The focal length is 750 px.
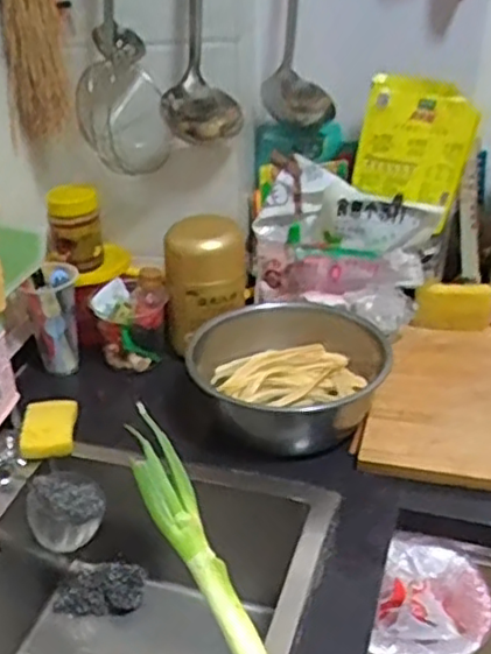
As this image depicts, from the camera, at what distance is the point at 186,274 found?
105.8 centimetres

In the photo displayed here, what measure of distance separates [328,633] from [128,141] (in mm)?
708

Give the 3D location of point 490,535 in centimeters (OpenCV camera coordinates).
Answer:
(26.7, 23.1, 84.2)

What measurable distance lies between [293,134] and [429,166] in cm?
19.5

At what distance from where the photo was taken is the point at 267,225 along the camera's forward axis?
3.654 ft

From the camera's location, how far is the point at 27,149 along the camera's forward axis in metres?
1.087

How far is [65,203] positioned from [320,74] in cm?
38.7

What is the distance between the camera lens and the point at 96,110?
999 millimetres

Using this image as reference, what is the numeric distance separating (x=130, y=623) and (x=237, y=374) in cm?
36.0

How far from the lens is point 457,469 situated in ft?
2.850

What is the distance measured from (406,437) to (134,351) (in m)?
0.398

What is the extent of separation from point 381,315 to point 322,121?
0.889 ft

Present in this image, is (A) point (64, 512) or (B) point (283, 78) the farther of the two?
(B) point (283, 78)

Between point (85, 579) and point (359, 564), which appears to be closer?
point (359, 564)

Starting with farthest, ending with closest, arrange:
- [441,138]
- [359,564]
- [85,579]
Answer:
[441,138] → [85,579] → [359,564]

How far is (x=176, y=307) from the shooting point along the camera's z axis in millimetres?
1049

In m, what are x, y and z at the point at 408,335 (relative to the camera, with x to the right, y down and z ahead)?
(0.223, 0.017, 1.108)

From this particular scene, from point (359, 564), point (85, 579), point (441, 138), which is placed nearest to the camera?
point (359, 564)

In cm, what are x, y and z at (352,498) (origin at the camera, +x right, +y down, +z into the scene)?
(12.1, 19.5, 85.6)

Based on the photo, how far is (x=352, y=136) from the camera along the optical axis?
108.4cm

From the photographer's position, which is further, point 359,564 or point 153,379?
point 153,379

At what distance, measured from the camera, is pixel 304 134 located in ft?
3.682

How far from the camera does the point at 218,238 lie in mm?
1048
